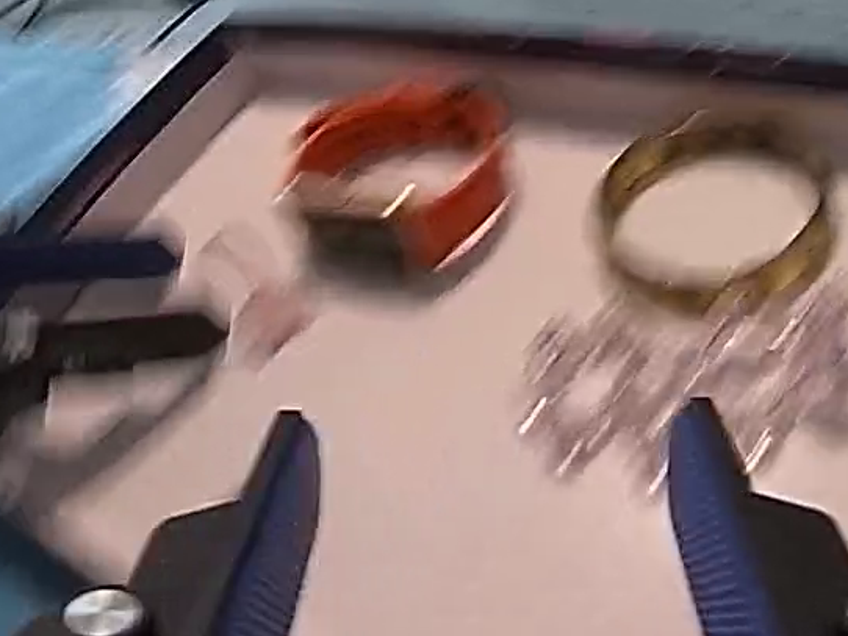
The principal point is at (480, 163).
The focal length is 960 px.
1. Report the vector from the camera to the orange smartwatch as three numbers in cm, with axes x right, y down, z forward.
-2.3, 0.9, 24.9
